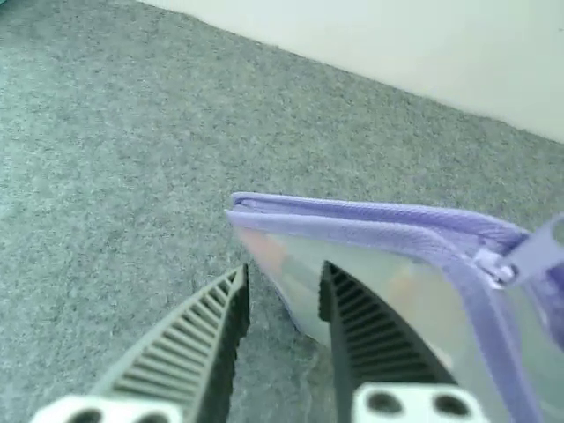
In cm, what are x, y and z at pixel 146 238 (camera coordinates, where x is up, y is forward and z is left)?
(-2.2, 31.5, 10.6)

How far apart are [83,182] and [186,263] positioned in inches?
4.21

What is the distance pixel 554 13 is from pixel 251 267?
0.42 metres

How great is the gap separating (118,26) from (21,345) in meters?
0.33

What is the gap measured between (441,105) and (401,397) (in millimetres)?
517

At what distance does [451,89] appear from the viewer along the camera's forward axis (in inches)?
20.17

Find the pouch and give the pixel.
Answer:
(396,239)

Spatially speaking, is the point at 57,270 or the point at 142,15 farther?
the point at 142,15

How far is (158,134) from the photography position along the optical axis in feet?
1.21

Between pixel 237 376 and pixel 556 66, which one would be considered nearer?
pixel 237 376

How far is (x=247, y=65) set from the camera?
17.70 inches

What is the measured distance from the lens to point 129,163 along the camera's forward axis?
343 mm

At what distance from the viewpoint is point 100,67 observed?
1.267 feet

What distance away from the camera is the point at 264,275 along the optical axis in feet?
1.07

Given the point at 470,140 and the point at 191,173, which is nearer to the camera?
the point at 191,173

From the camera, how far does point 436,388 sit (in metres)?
0.07

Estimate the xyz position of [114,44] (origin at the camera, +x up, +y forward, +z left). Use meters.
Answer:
(0.169, 0.406, 0.169)

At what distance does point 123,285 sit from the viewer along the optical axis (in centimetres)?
29.2
